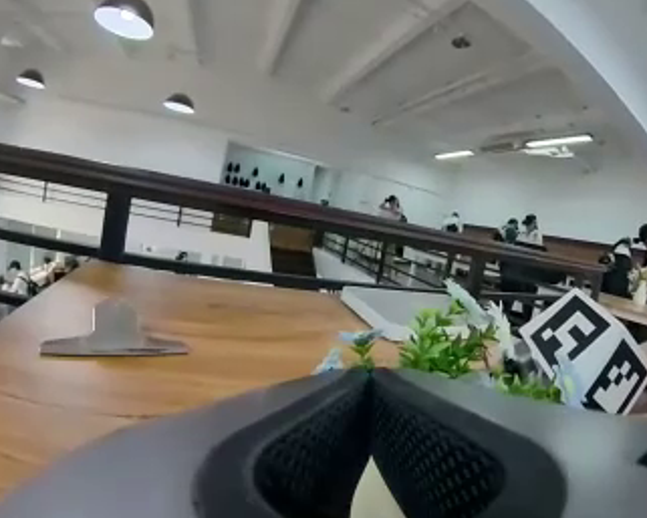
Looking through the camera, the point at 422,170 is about 5635mm away.
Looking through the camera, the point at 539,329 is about 210mm away.
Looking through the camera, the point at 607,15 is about 1128mm away.
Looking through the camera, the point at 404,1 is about 2663mm away.
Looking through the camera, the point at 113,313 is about 369mm away.
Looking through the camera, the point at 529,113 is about 3906mm away.
